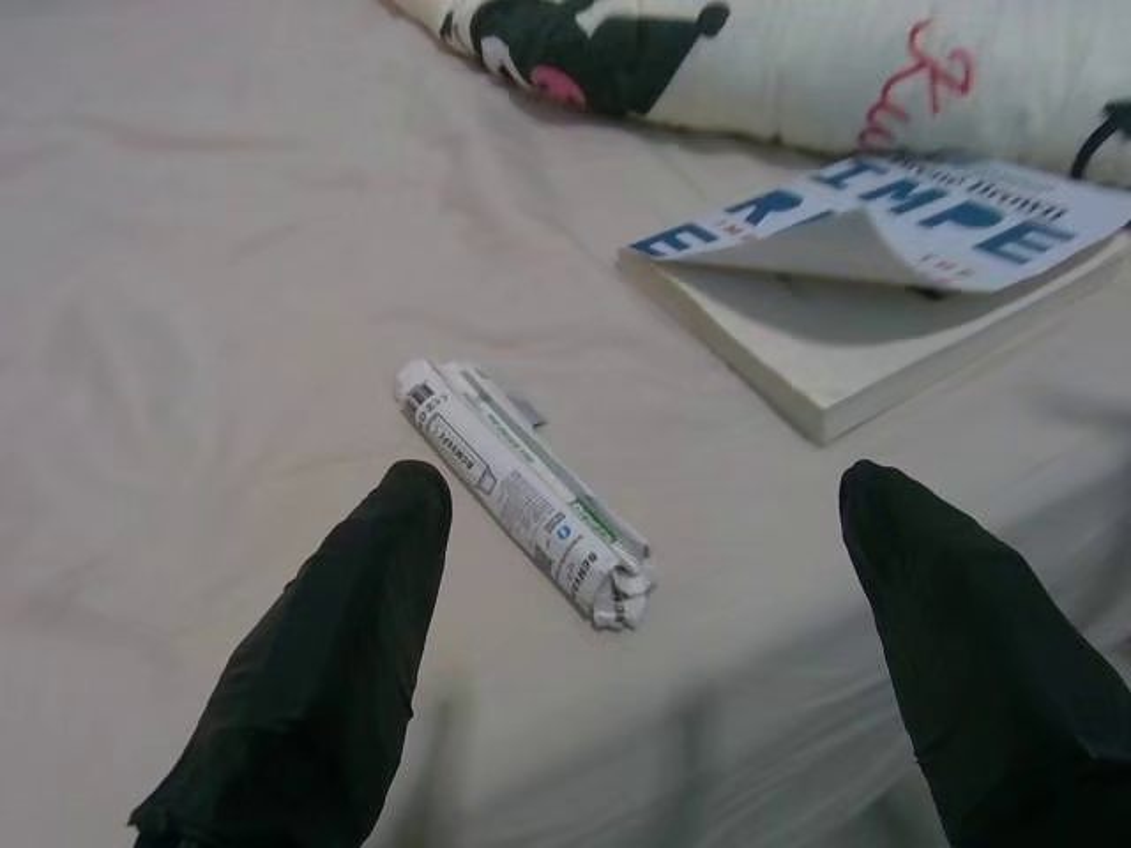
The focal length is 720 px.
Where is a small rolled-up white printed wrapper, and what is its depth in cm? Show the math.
Position in the image: (522, 486)
Opposite edges: (495, 520), (558, 461)
Span in pixels = sqrt((558 - 495)**2 + (520 - 461)**2) = 86 px
Actual span ~ 3.3 cm
Depth = focal length * actual span / span in pixels = 720 * 3.3 / 86 = 27.6 cm
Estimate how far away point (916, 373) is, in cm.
30.0
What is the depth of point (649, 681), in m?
0.240
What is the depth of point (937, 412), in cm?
29.5
